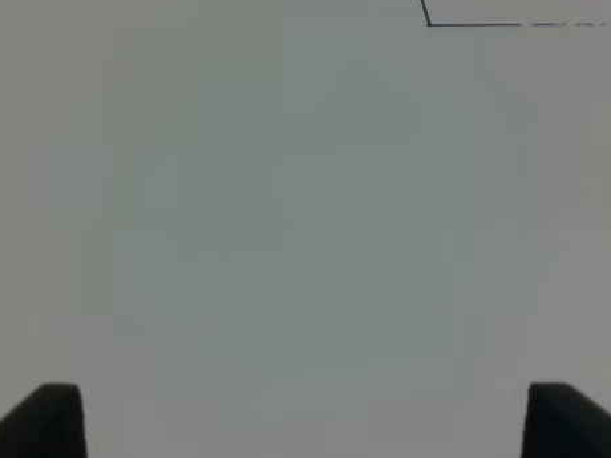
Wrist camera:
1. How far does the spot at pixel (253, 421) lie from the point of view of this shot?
300 millimetres
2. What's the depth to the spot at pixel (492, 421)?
310 millimetres
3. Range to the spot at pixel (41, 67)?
399 millimetres
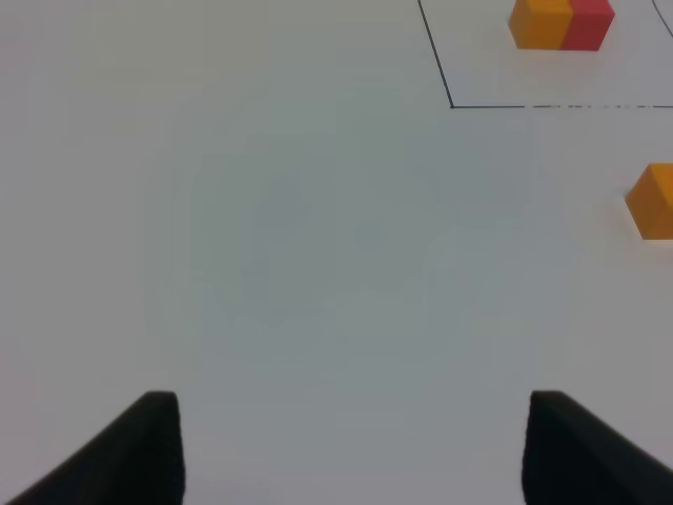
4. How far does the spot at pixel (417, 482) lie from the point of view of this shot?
286 millimetres
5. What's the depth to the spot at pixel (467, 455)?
296 millimetres
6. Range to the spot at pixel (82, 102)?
419 millimetres
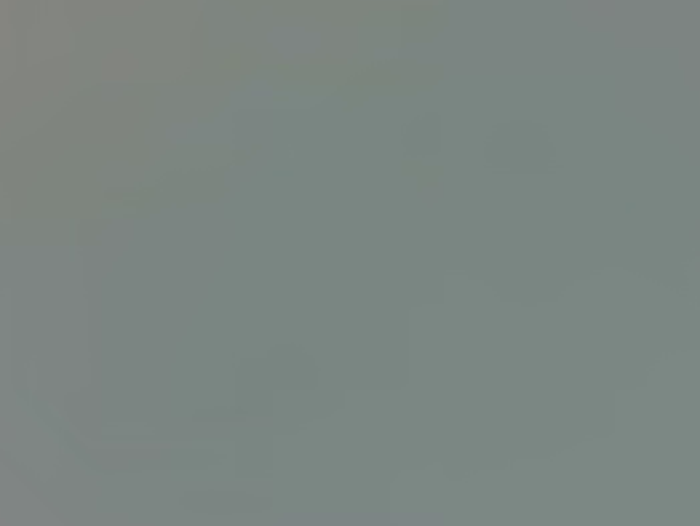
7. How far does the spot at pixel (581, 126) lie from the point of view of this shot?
407 millimetres
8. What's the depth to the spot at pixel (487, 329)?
364 millimetres
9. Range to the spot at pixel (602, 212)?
388 millimetres
